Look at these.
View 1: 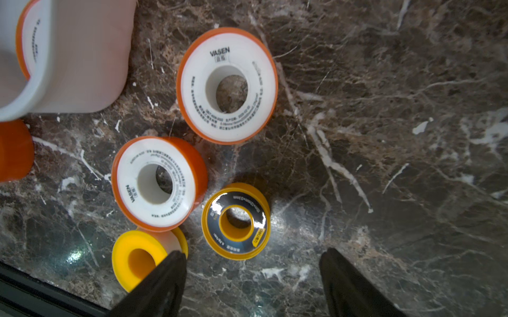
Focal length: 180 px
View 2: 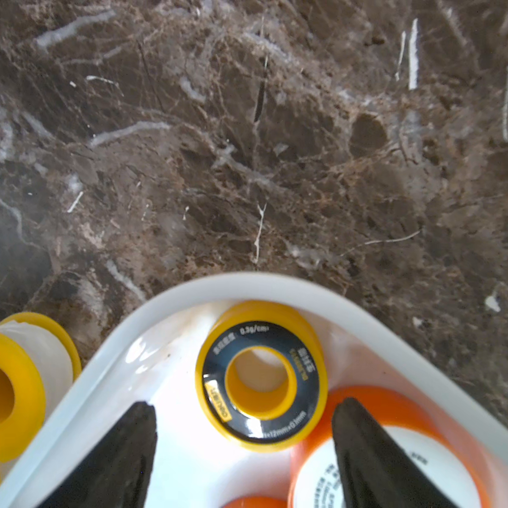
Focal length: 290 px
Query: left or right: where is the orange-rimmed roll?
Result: right
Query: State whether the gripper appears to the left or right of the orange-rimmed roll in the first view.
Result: right
